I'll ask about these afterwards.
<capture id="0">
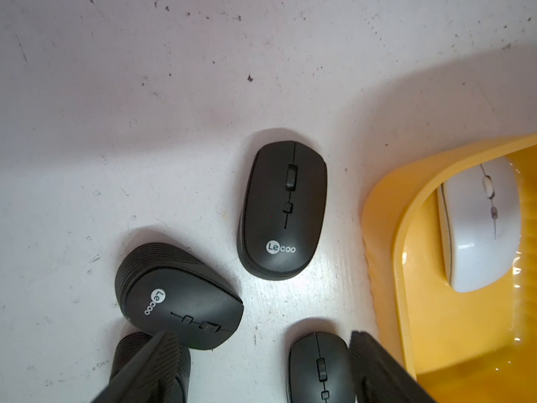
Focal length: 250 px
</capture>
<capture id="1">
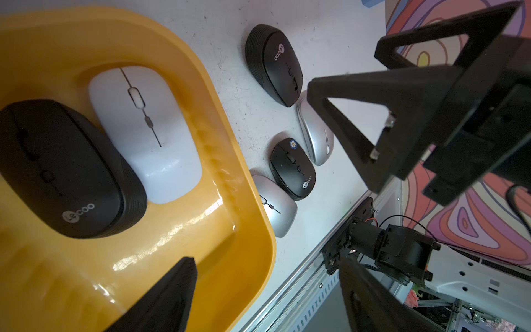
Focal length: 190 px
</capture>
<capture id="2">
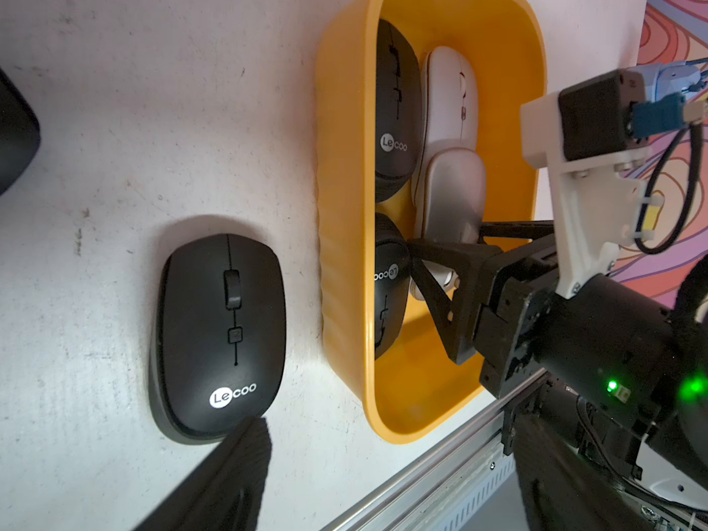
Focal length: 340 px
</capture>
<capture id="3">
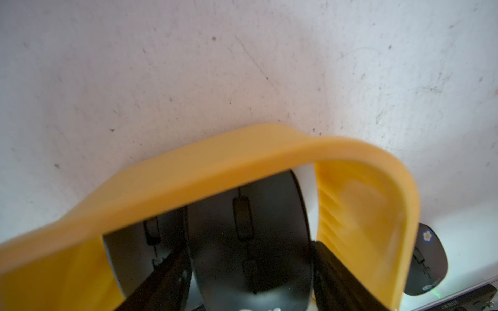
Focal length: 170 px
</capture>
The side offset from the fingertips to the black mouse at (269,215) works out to 0.9cm right.
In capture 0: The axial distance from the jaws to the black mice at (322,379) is 6.0cm.
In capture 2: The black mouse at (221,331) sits 9.5cm from the gripper's fingertips.
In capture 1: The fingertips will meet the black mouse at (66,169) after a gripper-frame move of 13.0cm left, 3.0cm up and 4.4cm forward.
